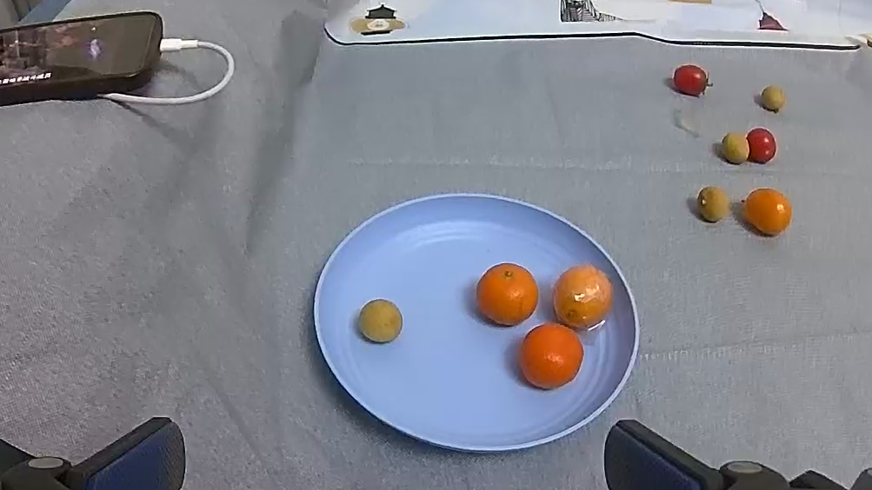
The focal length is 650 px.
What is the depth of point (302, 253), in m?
0.435
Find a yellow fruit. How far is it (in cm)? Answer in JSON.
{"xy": [381, 321], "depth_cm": 38.2}
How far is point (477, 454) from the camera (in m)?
0.346
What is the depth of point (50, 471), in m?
0.092
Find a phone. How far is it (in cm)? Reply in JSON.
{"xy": [86, 55], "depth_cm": 32.7}
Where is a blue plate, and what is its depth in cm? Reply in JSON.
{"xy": [449, 384], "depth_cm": 37.3}
